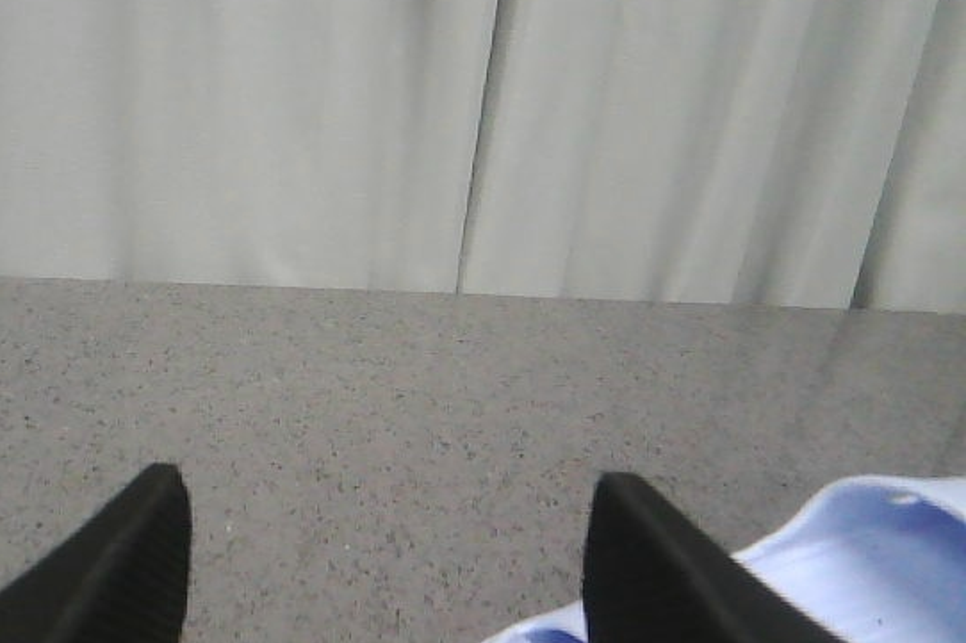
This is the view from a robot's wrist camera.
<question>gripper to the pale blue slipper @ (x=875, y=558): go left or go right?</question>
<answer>right</answer>
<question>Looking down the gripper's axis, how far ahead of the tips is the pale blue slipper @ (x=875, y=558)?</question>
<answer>19.7 cm</answer>
